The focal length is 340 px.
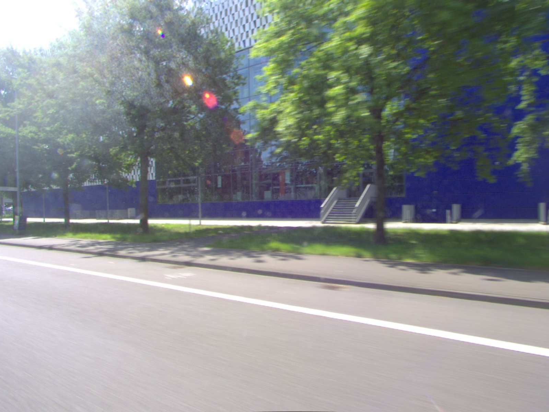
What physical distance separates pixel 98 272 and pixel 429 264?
851cm

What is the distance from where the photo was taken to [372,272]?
7.61m

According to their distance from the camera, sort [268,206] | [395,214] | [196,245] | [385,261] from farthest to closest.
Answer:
[268,206], [395,214], [196,245], [385,261]

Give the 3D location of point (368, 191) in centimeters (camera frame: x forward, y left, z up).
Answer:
(2534, -719, 107)

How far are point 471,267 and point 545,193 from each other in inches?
727

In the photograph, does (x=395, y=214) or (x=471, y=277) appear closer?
(x=471, y=277)

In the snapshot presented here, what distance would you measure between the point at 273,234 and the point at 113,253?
7395 mm

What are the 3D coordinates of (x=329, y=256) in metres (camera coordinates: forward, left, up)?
(10.03, -1.67, -1.46)

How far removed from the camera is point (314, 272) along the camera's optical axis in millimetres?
7913

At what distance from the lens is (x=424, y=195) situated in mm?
25093

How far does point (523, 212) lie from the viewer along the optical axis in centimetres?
2146

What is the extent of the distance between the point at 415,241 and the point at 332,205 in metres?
12.0

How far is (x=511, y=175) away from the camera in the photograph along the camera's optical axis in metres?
21.8

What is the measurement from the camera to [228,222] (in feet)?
98.9

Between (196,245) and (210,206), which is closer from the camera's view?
(196,245)

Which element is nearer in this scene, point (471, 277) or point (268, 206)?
point (471, 277)

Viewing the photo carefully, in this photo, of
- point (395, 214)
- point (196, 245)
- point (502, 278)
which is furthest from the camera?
point (395, 214)

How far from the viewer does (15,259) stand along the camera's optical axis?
38.3ft

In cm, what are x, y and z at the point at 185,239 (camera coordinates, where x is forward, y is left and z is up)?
(1611, 418, -154)

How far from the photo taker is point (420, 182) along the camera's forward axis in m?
25.3

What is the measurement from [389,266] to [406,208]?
16.3 m

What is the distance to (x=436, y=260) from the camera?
28.2ft

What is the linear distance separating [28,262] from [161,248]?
3988 mm
